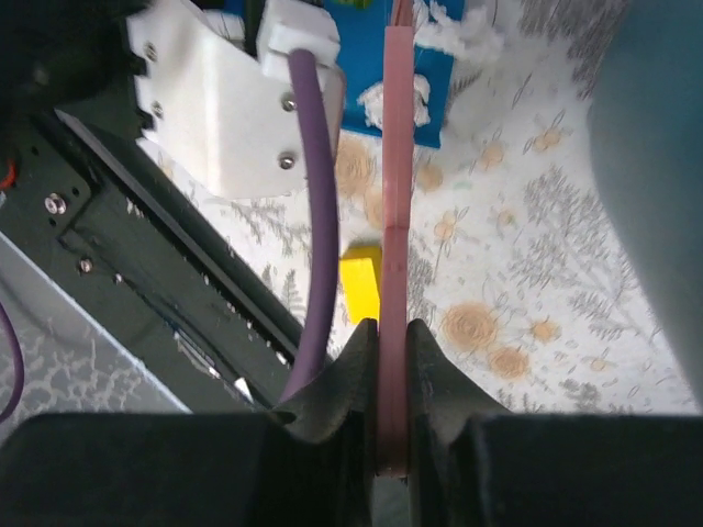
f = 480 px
If you measured from the camera, would the spot at [606, 245] or the spot at [489, 495] be closer?
=> the spot at [489, 495]
the depth at the spot at [658, 352] (mm)?
=> approx. 315 millimeters
Checking: how far is the spot at [489, 495] from the spot at [2, 223] (mm)?
=> approx. 499 millimeters
What's the 3D distance the spot at [257, 321] to the spot at [658, 352] (mm)?
=> approx. 306 millimeters
